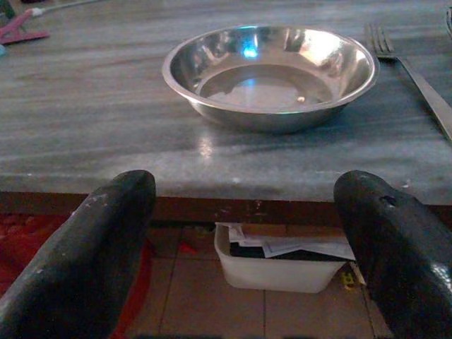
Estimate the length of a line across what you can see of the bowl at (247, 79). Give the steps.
Real span: about 13.3 cm
Edge pixels: (164, 79), (376, 79)
Apparent span = 376 - 164 = 212 px
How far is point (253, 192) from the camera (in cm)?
16.2
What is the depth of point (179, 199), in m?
0.167
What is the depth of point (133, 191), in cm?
8.1
